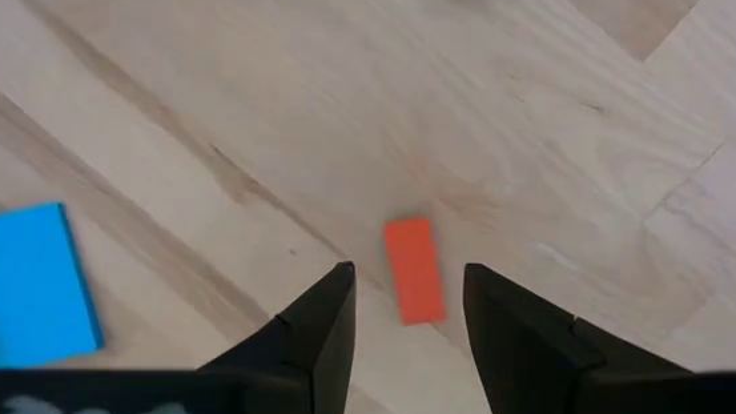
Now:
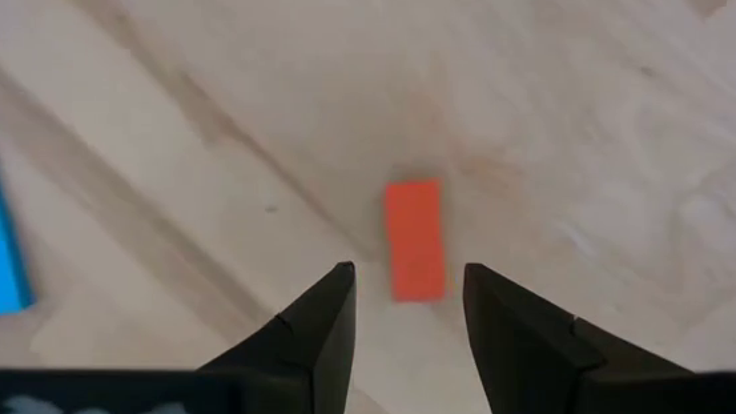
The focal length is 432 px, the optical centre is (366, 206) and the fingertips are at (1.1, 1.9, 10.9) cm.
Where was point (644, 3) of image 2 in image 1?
[588, 55]
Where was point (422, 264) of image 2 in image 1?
[422, 289]
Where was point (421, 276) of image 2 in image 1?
[423, 300]
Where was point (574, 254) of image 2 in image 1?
[555, 272]
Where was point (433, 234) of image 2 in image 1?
[428, 264]
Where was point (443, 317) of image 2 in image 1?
[446, 335]
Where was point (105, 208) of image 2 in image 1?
[159, 260]
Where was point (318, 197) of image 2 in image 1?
[331, 239]
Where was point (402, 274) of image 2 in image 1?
[407, 299]
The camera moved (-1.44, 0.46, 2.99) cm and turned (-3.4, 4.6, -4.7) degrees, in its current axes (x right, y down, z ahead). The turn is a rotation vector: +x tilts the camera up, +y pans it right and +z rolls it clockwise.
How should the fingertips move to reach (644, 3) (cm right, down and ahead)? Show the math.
Match in image 1: (588, 55)
Lens distortion: small
Without the rotation = (588, 55) rotated by (3.4, -4.6, 4.7) degrees = (562, 49)
Shift in x = 562 − 644 = -82 px
Pixels from centre = 562 − 366 = 196 px
Depth = (focal length × move right − pixels from centre × move ahead) ÷ shift = (432 × (-1.44) − 196 × 2.99) ÷ (-82) = (-622.08 − 586.04) ÷ (-82) = -1208.12 ÷ (-82) = 14.7 cm
Right of the camera ≈ 9.6 cm
Down from the camera ≈ -7.1 cm
Offset = (right, down, depth) − fingertips = (9.6, -7.1, 14.7) − (1.1, 1.9, 10.9) = (8.5, -9.0, 3.8) cm
Between the fingers? no
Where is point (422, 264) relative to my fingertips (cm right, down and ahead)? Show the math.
Match in image 1: (422, 289)
Lens distortion: small
Without the rotation = (422, 289) rotated by (3.4, -4.6, 4.7) degrees = (381, 265)
Shift in x = 381 − 422 = -41 px
Pixels from centre = 381 − 366 = 15 px
Depth = (focal length × move right − pixels from centre × move ahead) ÷ shift = (432 × (-1.44) − 15 × 2.99) ÷ (-41) = (-622.08 − 44.85) ÷ (-41) = -666.93 ÷ (-41) = 16.3 cm
Right of the camera = (x − centre x) × depth ÷ focal length = (422 − 366) × 16.3 ÷ 432 = 2.1 cm
Down from the camera = (y − centre y) × depth ÷ focal length = (264 − 206) × 16.3 ÷ 432 = 2.2 cm
Offset = (right, down, depth) − fingertips = (2.1, 2.2, 16.3) − (1.1, 1.9, 10.9) = (1.0, 0.3, 5.4) cm
Between the fingers? no
